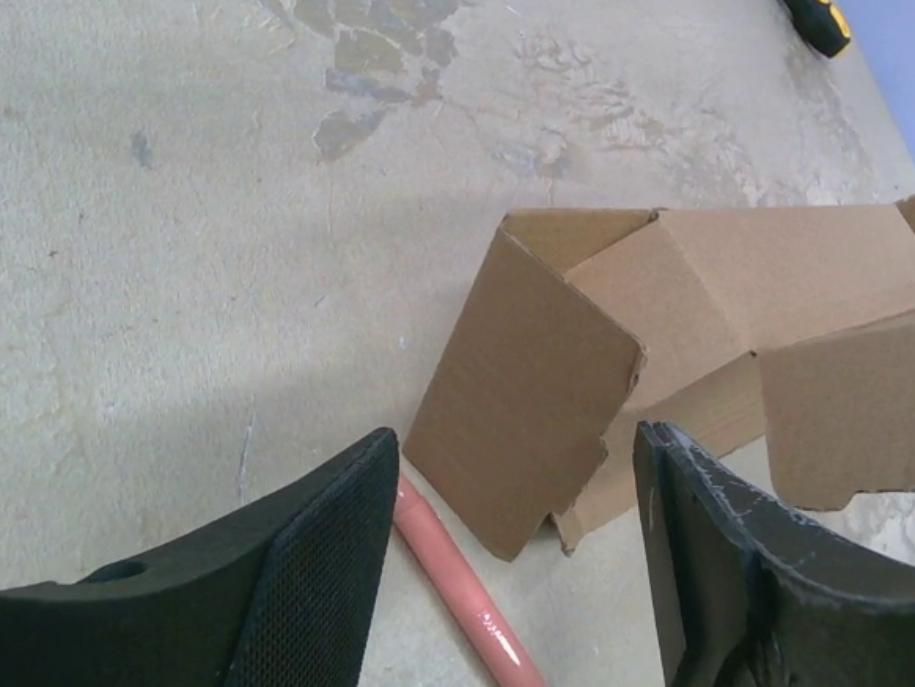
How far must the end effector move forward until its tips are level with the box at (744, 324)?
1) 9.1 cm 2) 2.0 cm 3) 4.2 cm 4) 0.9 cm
3
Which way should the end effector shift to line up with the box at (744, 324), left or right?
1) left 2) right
2
